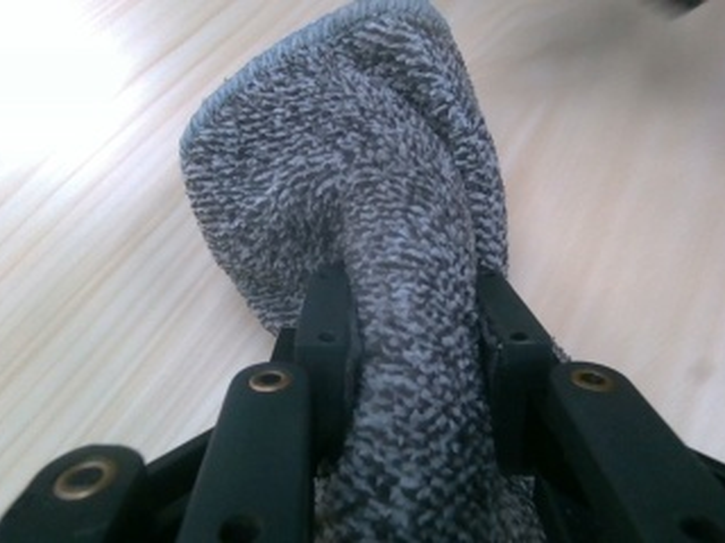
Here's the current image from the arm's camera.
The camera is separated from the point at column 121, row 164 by 0.173 m.
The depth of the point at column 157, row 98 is 0.186 m.
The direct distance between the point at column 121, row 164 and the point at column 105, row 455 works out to 0.140 m.
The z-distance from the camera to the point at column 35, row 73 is 0.191 m.
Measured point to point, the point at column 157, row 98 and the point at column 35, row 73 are 0.052 m apart.
